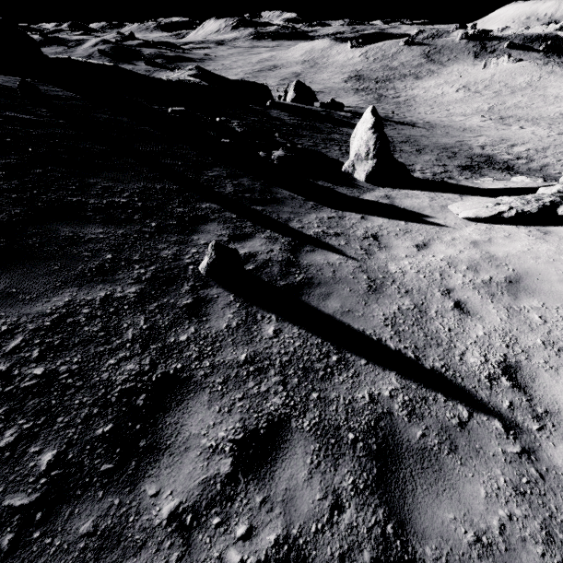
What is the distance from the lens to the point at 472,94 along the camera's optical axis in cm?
6087

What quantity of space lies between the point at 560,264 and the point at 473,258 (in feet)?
4.98

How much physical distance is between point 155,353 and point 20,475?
53.2 inches

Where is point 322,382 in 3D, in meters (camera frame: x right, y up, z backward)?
(0.45, -1.12, -3.25)

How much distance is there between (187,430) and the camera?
255 cm

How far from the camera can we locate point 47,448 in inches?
87.0

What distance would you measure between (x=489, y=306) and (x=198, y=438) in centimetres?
480

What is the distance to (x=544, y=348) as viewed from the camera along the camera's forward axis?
4053 millimetres

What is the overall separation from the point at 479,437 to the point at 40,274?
17.6 ft

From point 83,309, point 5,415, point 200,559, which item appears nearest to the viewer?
point 200,559

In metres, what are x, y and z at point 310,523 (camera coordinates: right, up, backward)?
(0.21, -1.80, -2.15)

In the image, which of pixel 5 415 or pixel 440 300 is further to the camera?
pixel 440 300

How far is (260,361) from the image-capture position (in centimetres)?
334

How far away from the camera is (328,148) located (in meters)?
17.1

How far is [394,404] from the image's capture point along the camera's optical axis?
10.4 ft

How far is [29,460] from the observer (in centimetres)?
212

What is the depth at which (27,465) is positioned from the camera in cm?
209

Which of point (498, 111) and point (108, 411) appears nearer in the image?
point (108, 411)

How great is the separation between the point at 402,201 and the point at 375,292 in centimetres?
614

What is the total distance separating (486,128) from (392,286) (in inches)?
1619

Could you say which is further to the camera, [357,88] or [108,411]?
[357,88]

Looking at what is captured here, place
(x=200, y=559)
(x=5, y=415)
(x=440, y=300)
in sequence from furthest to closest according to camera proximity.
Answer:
1. (x=440, y=300)
2. (x=5, y=415)
3. (x=200, y=559)

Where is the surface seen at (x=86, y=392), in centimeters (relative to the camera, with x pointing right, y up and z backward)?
(-176, -100, -263)
